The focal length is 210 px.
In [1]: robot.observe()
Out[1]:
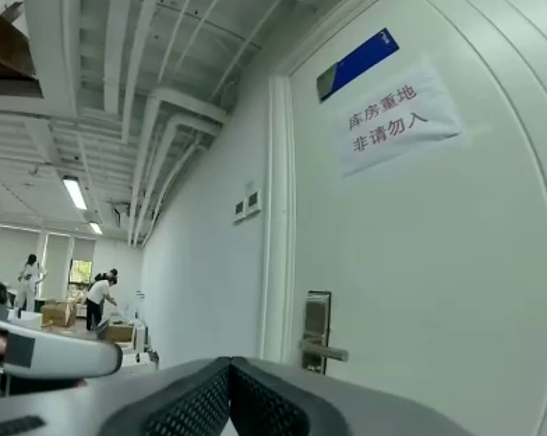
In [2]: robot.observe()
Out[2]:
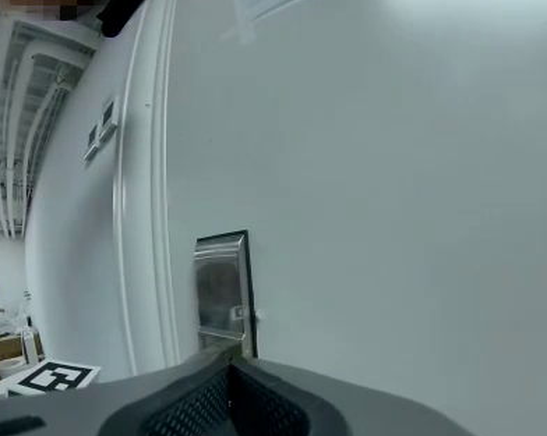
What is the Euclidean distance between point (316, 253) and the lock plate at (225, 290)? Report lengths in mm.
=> 97
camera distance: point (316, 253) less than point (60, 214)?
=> yep
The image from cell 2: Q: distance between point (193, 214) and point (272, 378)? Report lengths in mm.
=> 211
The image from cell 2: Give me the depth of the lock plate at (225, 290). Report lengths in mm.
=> 199
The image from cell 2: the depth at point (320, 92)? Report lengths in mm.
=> 193
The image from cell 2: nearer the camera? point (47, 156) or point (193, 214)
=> point (193, 214)
